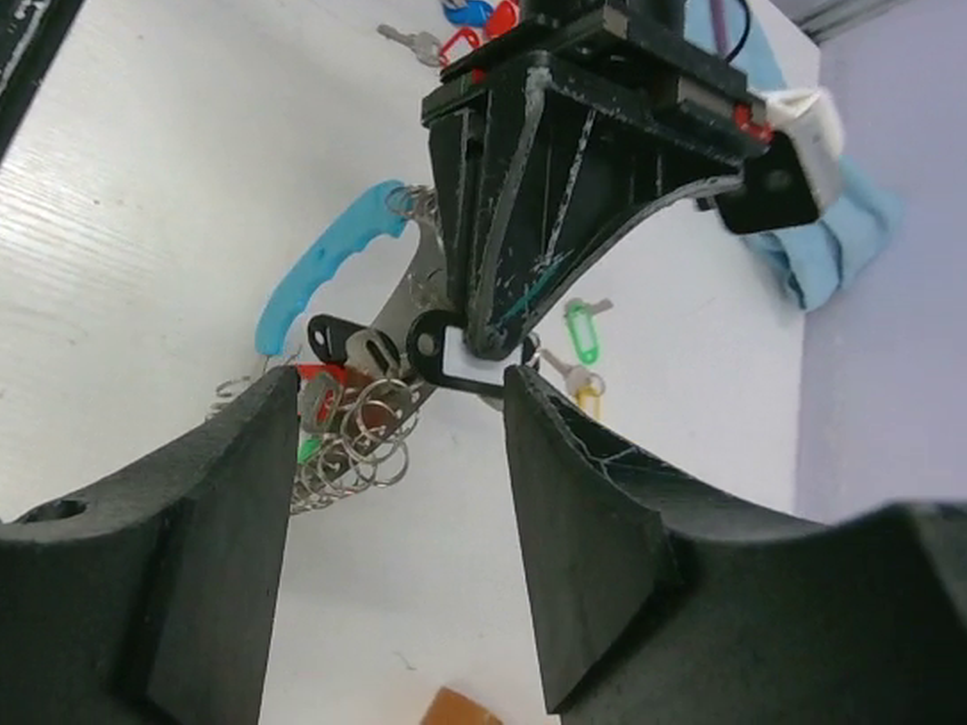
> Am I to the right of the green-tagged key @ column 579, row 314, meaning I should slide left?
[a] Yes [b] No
b
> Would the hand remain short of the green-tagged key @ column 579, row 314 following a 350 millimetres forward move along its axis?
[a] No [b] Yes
a
